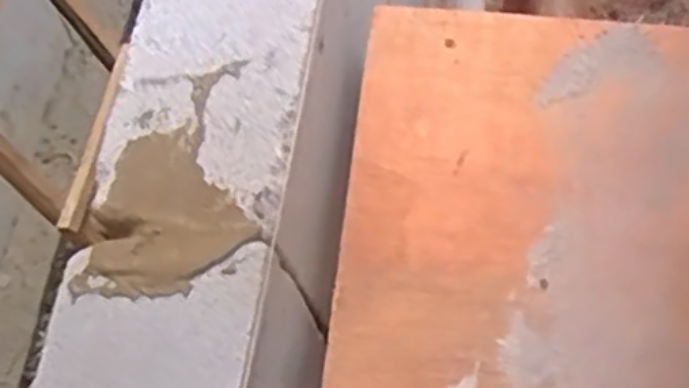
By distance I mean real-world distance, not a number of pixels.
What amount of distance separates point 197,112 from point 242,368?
0.458 ft

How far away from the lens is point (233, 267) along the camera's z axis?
1.351 feet

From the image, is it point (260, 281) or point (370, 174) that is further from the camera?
point (370, 174)

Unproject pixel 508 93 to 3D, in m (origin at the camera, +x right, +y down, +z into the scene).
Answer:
(0.102, -0.062, 0.512)

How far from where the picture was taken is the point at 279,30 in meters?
0.47

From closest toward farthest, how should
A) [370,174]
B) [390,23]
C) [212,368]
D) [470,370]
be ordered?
1. [212,368]
2. [470,370]
3. [370,174]
4. [390,23]

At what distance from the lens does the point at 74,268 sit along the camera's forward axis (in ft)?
1.40

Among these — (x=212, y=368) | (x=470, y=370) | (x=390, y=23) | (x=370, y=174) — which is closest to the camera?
(x=212, y=368)

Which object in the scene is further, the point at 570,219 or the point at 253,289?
the point at 570,219

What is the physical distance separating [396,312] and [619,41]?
22.4 cm

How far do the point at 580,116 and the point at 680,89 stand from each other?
64mm

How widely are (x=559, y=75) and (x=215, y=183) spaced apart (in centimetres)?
22.4

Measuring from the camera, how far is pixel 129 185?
0.43m

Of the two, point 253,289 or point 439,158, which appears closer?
point 253,289

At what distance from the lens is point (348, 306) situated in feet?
1.51

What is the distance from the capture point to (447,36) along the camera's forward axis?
0.54 meters

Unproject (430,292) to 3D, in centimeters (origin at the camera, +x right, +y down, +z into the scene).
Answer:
(4.8, 5.5, 45.9)

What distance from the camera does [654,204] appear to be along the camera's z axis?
1.535 ft

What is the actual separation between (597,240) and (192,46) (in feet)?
0.82

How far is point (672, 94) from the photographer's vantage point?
1.634ft

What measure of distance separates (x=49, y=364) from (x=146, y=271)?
60 mm

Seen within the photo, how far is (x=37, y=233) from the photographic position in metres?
2.46

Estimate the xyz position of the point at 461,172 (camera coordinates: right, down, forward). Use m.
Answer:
(0.070, -0.013, 0.492)
